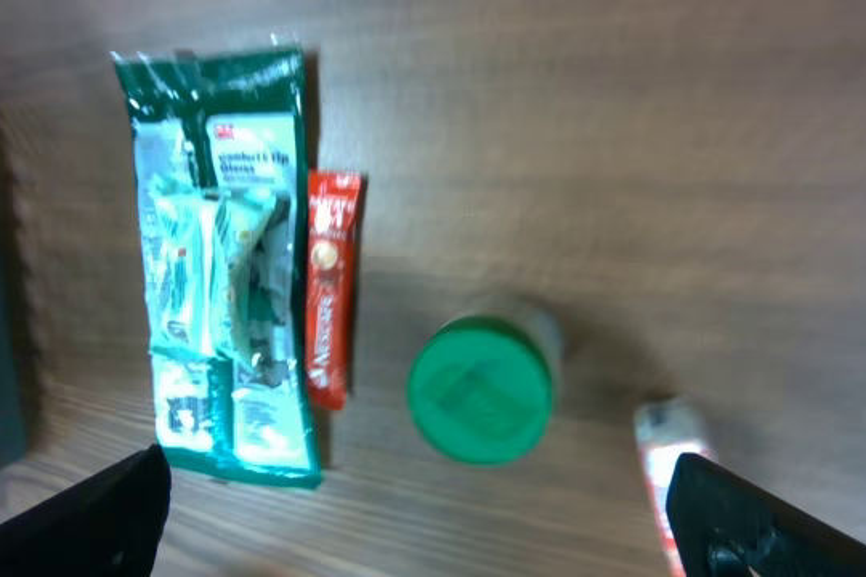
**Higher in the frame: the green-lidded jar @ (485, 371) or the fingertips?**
The green-lidded jar @ (485, 371).

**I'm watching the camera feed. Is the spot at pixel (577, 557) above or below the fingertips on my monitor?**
Below.

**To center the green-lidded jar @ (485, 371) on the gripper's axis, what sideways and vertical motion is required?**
2.9 cm right and 5.7 cm down.

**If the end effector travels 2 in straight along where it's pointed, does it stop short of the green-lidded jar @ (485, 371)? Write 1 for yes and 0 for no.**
1

